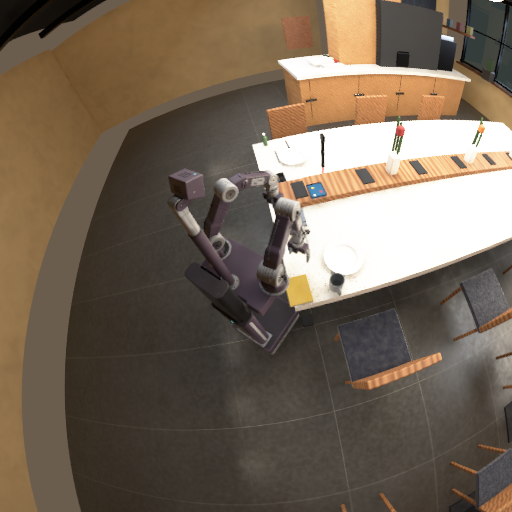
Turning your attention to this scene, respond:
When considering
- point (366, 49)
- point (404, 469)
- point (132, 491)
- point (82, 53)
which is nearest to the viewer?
point (404, 469)

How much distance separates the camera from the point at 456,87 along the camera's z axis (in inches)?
107.77

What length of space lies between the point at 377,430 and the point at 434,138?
9.516 ft

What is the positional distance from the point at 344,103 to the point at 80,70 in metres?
7.00

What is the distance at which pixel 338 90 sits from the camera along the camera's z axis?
10.018 feet

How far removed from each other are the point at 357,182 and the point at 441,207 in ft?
2.40

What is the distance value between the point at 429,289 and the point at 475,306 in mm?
614

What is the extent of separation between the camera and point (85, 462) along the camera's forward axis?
5.249 ft

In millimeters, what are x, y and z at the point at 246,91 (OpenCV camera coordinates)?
(-229, -3970, 4917)

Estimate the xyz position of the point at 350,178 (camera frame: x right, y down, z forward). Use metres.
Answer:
(0.736, -0.604, 1.724)

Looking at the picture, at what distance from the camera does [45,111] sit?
11.551 ft

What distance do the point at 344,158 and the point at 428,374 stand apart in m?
2.08

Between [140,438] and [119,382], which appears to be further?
[119,382]

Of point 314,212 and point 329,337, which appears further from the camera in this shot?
point 329,337

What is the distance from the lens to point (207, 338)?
2203 mm

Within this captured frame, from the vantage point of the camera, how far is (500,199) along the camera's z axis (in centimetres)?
138.4

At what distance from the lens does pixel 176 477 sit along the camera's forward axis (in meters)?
1.51

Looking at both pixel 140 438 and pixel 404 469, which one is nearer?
pixel 404 469

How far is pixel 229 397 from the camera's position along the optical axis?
1882 millimetres

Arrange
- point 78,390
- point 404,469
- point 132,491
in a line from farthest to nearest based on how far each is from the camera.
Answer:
1. point 78,390
2. point 132,491
3. point 404,469

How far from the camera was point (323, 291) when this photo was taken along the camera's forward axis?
1393 mm

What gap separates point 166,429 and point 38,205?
485.7 cm

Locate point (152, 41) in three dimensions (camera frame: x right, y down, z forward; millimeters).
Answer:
(-2703, -5601, 4145)
